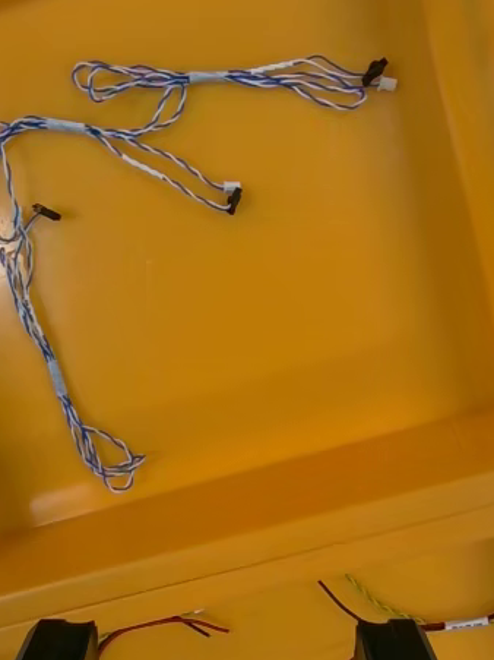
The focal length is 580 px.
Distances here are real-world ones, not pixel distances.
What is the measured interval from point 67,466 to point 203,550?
104 millimetres

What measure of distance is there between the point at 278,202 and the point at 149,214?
0.217ft

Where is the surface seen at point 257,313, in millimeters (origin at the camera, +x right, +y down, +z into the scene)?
(6, -8, 305)

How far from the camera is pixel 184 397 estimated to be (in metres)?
0.31

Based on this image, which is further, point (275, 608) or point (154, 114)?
point (275, 608)

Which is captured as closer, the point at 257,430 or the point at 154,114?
the point at 154,114

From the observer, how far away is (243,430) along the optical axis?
0.31 m

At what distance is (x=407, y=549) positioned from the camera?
254mm

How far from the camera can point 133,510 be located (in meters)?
0.31

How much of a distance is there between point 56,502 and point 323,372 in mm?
167

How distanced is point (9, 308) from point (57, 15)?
0.489 ft

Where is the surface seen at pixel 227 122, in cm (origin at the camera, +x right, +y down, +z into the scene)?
(-1.0, -10.4, 29.3)

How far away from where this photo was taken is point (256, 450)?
31.4 centimetres

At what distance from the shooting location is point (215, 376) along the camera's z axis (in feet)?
1.02

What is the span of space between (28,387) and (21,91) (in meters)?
0.15

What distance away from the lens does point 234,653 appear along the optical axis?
32.9 cm

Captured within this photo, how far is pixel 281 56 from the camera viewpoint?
28.9cm

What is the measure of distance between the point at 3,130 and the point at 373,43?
0.19 m

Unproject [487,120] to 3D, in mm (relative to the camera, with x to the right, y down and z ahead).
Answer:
(107, -92, 262)

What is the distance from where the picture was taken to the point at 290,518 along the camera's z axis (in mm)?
259
